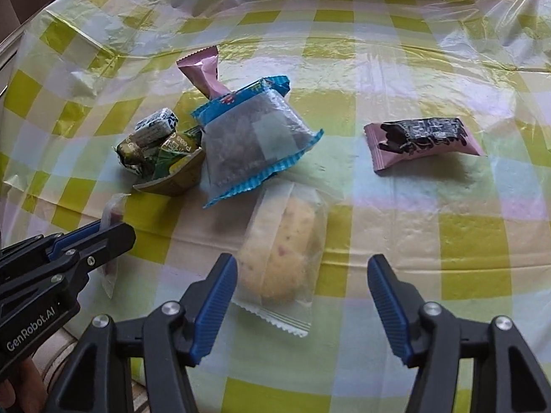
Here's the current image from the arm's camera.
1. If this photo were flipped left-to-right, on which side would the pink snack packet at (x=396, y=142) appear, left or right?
left
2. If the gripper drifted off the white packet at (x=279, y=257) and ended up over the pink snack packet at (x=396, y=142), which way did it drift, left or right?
right
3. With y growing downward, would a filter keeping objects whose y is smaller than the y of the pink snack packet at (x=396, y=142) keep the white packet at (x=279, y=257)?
no
